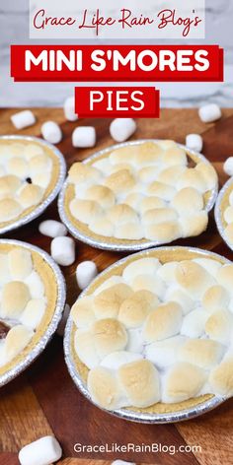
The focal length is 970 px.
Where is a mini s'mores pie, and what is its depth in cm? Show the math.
Pixel: (137, 196)
Opposite edges: (60, 206), (216, 184)
Size in pixels = √((216 − 60)² + (206 − 184)²) = 158 px
True size ≈ 11.3 cm
Depth = focal length × true size / size in pixels = 970 × 11.3 / 158 = 69.4 cm
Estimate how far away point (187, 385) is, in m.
0.567
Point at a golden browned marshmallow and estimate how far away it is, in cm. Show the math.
Pixel: (140, 382)
Opposite edges: (131, 362), (149, 404)
Size in pixels = √((149 − 131)² + (404 − 362)²) = 46 px
True size ≈ 2.7 cm
Depth = focal length × true size / size in pixels = 970 × 2.7 / 46 = 56.9 cm
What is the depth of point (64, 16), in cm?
76.6
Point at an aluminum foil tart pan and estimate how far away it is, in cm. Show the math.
Pixel: (147, 412)
Opposite edges: (139, 422), (145, 250)
Size in pixels = √((145 − 139)² + (422 − 250)²) = 172 px
True size ≈ 10.1 cm
Depth = focal length × true size / size in pixels = 970 × 10.1 / 172 = 57.0 cm
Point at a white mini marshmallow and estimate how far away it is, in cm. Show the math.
Pixel: (63, 320)
Opposite edges: (59, 335), (67, 303)
Size in pixels = √((67 − 59)² + (335 − 303)²) = 33 px
True size ≈ 2.2 cm
Depth = focal length × true size / size in pixels = 970 × 2.2 / 33 = 64.7 cm
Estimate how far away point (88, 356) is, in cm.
59.5
